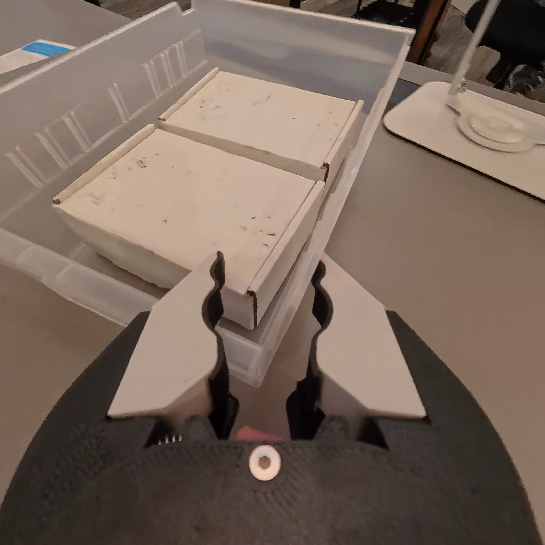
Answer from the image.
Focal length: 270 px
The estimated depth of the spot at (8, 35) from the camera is 637mm.
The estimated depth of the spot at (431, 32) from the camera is 1833mm.
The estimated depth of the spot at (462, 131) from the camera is 322mm.
